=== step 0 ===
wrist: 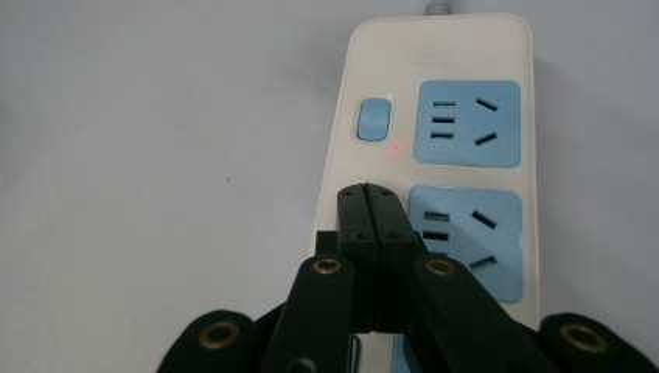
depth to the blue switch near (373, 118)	12.6 cm
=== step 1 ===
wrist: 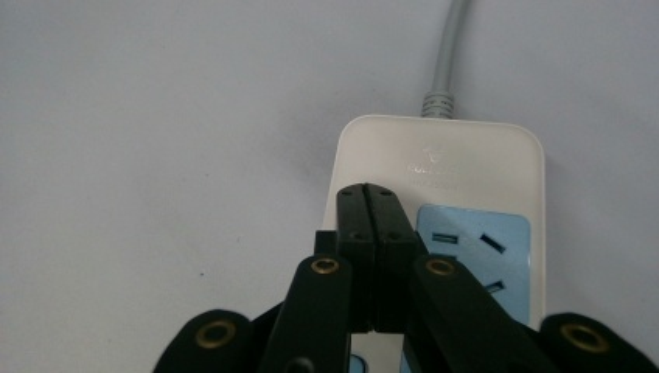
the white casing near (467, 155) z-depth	11.6 cm
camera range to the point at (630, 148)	13.4 cm
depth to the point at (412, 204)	11.4 cm
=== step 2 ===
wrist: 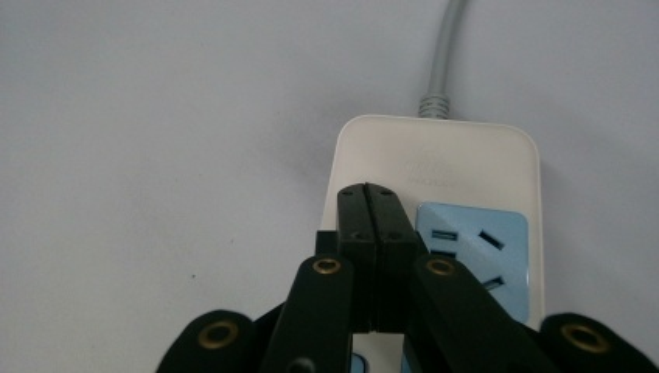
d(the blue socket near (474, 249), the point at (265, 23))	16.4 cm
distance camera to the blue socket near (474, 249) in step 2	10.6 cm
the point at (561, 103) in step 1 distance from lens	14.5 cm
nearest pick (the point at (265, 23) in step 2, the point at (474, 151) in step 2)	The point at (474, 151) in step 2
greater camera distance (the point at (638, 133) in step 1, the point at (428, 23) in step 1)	The point at (428, 23) in step 1
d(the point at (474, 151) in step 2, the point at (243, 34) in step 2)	14.5 cm
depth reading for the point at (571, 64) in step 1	15.0 cm
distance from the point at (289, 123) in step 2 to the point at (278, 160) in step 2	2.0 cm
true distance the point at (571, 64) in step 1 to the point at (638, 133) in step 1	3.9 cm
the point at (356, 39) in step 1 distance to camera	17.5 cm
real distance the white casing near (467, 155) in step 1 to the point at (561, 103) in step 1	6.6 cm
